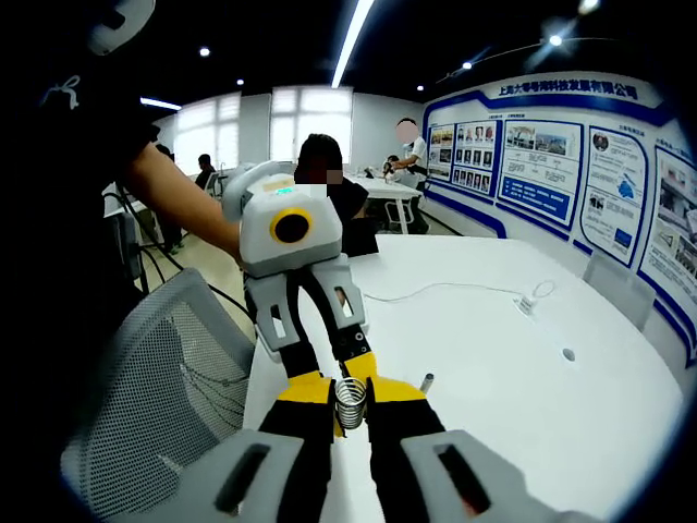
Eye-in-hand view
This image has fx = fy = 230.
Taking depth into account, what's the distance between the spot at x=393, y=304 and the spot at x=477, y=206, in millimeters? 3072
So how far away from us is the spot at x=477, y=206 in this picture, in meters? 2.834
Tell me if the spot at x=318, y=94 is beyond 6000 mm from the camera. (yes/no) No
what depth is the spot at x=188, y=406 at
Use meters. 0.196
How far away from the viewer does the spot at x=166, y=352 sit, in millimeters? 195
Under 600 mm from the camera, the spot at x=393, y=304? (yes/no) Yes
